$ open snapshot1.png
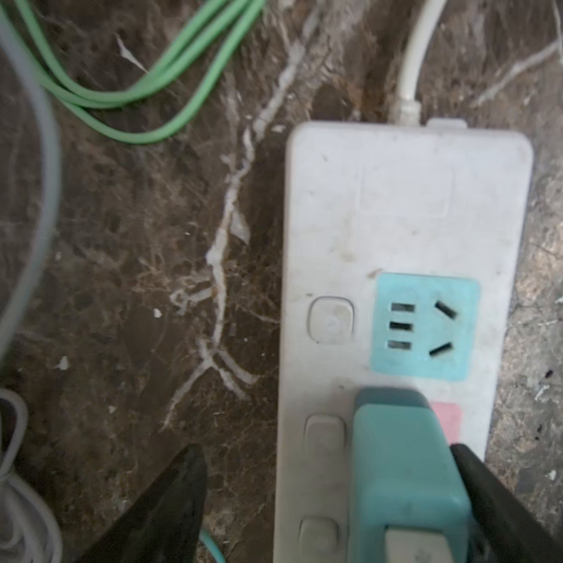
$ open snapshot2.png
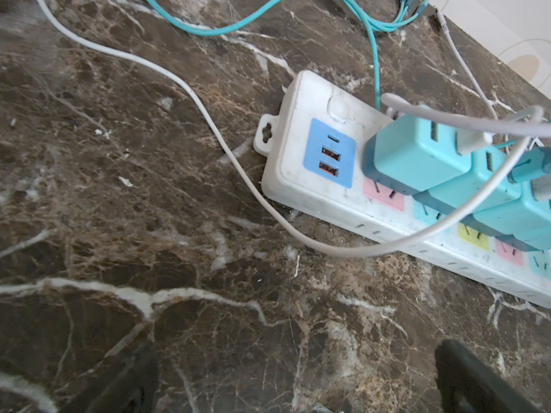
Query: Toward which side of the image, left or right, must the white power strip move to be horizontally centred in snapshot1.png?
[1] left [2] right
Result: [1] left
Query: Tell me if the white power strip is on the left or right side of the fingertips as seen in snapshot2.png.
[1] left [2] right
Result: [2] right
